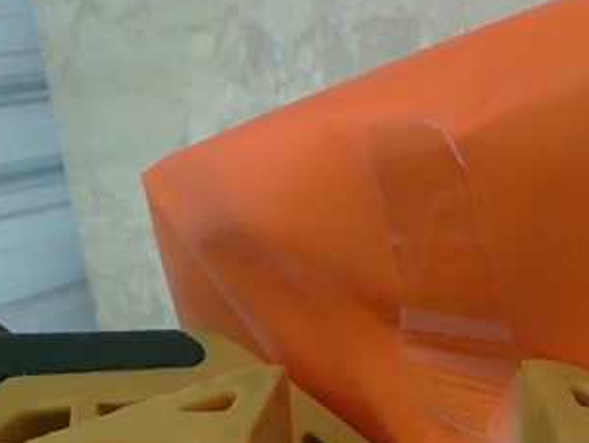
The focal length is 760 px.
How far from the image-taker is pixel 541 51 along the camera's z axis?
0.08m

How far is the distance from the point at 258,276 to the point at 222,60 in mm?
307

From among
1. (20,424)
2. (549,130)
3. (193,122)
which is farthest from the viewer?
(193,122)

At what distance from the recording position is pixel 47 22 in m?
0.62

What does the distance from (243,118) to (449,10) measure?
0.16 metres

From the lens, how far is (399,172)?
98 mm

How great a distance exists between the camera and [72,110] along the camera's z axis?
0.62 metres

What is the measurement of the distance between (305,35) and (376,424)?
0.27 m

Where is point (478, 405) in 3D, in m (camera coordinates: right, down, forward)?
(0.023, 0.023, 0.097)

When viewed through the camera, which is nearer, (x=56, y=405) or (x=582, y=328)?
(x=582, y=328)

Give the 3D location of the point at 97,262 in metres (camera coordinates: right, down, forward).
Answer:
(-0.157, 0.031, 0.651)

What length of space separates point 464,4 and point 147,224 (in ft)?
1.09

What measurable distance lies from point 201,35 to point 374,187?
1.148 ft

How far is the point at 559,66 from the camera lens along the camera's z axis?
7.7 cm

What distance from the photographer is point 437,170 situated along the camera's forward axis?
9.1 cm

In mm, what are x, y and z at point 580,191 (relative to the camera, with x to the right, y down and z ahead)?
(30, -3, 77)

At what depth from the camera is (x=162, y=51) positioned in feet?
1.56

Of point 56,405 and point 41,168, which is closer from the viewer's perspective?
point 56,405

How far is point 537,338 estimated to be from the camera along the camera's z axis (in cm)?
8.7

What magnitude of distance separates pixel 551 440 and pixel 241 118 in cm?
35.7

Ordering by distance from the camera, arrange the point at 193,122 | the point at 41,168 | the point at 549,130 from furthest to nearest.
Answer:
the point at 41,168 → the point at 193,122 → the point at 549,130

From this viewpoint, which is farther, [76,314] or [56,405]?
[76,314]

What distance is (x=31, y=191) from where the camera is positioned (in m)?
0.70
